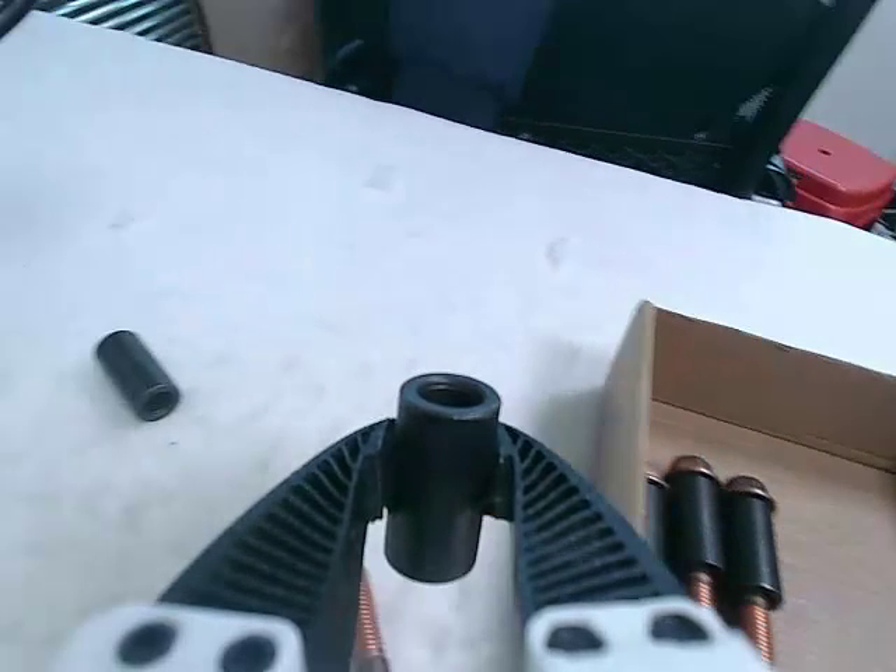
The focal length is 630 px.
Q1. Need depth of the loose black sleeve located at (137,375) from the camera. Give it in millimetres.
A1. 239 mm.

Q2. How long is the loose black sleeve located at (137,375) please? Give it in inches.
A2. 1.6 in.

